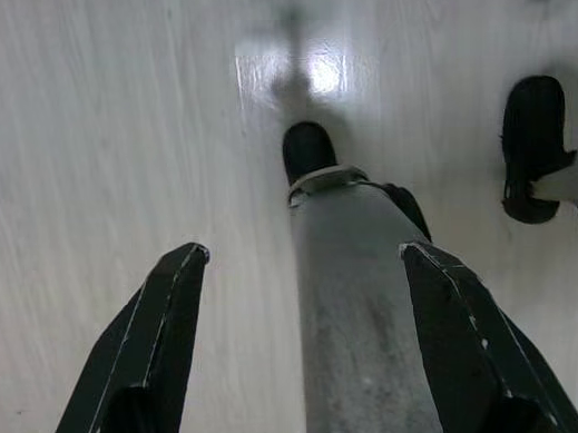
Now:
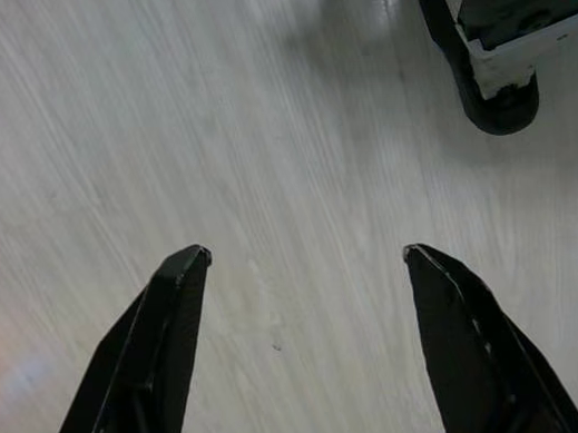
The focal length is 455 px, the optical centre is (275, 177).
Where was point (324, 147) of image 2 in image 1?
[188, 175]
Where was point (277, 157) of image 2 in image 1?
[153, 177]
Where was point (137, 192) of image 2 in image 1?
[35, 186]
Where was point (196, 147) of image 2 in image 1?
[91, 159]
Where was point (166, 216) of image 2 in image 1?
[55, 210]
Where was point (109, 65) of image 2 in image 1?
[36, 84]
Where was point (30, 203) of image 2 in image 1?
out of view
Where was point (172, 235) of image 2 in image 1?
[56, 226]
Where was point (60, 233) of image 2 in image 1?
out of view
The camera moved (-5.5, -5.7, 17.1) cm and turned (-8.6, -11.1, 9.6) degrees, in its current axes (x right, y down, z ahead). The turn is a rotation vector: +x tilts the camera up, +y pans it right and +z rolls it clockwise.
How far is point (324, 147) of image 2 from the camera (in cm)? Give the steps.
In image 1: (188, 175)
Lens distortion: small
With the camera's turn undone = (188, 175) rotated by (8.6, 11.1, -9.6) degrees = (272, 114)
Shift in x = 272 - 324 = -52 px
Pixels from centre = 272 - 275 = -3 px
Depth = (focal length * move right - pixels from centre * move ahead) / shift = (455 * (-5.5) - (-3) * 17.1) / (-52) = (-2502.5 - (-51.3)) / (-52) = -2451.2 / (-52) = 47.1 cm
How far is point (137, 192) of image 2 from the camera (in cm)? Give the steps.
In image 1: (35, 186)
Lens distortion: small
With the camera's turn undone = (35, 186) rotated by (8.6, 11.1, -9.6) degrees = (137, 150)
Shift in y = 150 - 192 = -42 px
Pixels from centre = 150 - 177 = -27 px
Depth = (focal length * move down - pixels from centre * move ahead) / shift = (455 * (-5.7) - (-27) * 17.1) / (-42) = (-2593.5 - (-461.7)) / (-42) = -2131.8 / (-42) = 50.8 cm
